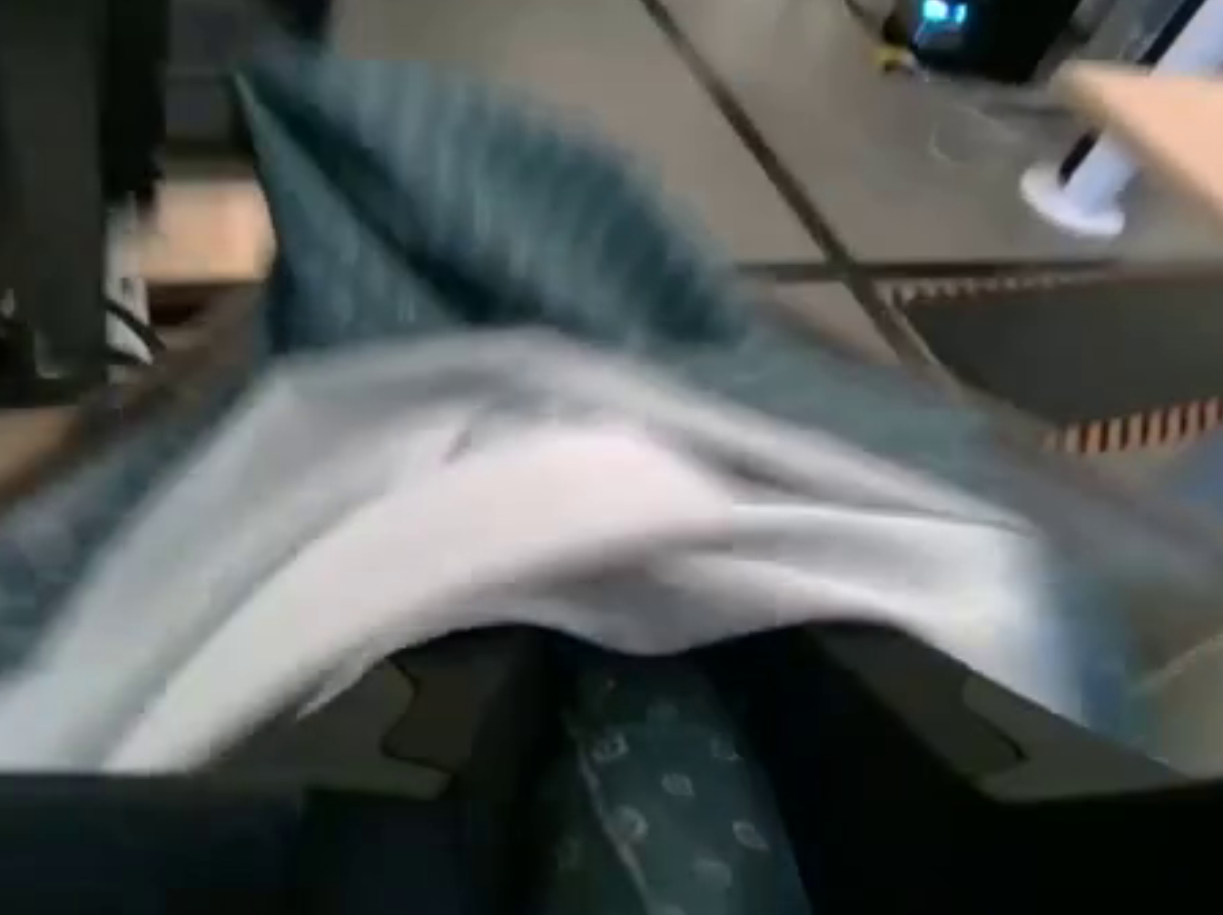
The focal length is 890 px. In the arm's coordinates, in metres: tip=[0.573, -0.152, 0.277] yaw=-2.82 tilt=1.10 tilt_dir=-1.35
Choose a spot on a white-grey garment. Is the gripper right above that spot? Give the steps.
White-grey garment: pixel (614, 518)
Where the gripper would land: (641, 615)
Error right in the image ≈ -0.009 m
Error up in the image ≈ -0.002 m
Image right, in the arm's axes = (cos(yaw), sin(yaw)) = (cos(-2.82), sin(-2.82)) = (-0.949, -0.316)
Image up, in the arm's axes = (-sin(yaw), cos(yaw)) = (0.316, -0.949)
Move = error right × image right + error up × image up = -0.009 × (-0.949, -0.316) + (-0.002) × (0.316, -0.949) = (0.008, 0.005) m
Goal = tip + move = (0.573, -0.152) + (0.008, 0.005) = (0.581, -0.147) m
Distance to move = √(0.008² + 0.005²) = 0.009 m
Lined up (within 0.02 m)? 0.009 < 0.02, so yes
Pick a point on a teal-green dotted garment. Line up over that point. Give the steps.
Teal-green dotted garment: pixel (641, 791)
Where the gripper would land: (641, 615)
Error right in the image ≈ -0.002 m
Error up in the image ≈ -0.022 m
Image right, in the arm's axes = (cos(yaw), sin(yaw)) = (cos(-2.82), sin(-2.82)) = (-0.949, -0.316)
Image up, in the arm's axes = (-sin(yaw), cos(yaw)) = (0.316, -0.949)
Move = error right × image right + error up × image up = -0.002 × (-0.949, -0.316) + (-0.022) × (0.316, -0.949) = (-0.005, 0.022) m
Goal = tip + move = (0.573, -0.152) + (-0.005, 0.022) = (0.568, -0.130) m
Distance to move = √((-0.005)² + 0.022²) = 0.023 m
Lined up before moving (within 0.02 m)? 0.023 ≥ 0.02, so no
